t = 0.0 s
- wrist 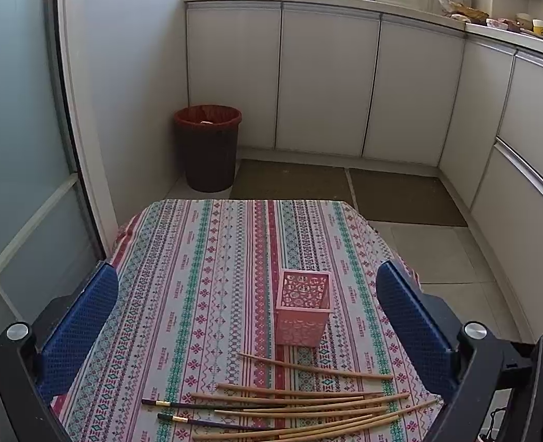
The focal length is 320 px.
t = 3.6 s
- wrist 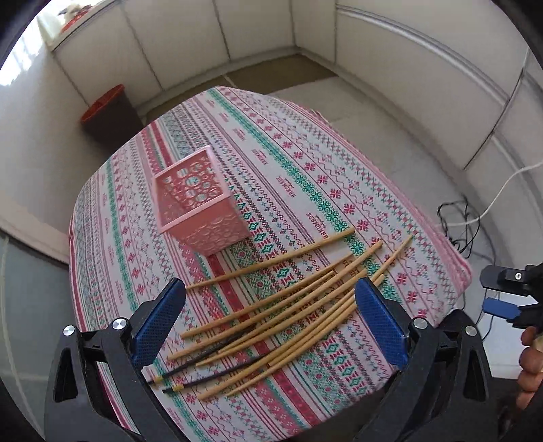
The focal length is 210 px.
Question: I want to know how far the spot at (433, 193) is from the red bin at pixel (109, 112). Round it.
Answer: 127 cm

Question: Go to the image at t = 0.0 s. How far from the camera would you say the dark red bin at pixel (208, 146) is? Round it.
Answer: 115 cm

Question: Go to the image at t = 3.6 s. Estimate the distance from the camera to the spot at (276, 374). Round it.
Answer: 20 cm

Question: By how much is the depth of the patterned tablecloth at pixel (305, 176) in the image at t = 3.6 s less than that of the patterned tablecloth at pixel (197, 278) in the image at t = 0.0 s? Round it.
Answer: 28 cm

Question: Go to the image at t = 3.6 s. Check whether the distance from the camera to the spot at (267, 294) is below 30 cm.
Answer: yes

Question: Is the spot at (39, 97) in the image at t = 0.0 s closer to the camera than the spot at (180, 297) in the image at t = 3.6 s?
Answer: no

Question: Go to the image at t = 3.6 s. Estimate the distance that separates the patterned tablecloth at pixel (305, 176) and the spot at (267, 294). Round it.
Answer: 17 cm

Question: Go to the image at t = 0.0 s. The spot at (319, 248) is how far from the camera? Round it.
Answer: 66 cm

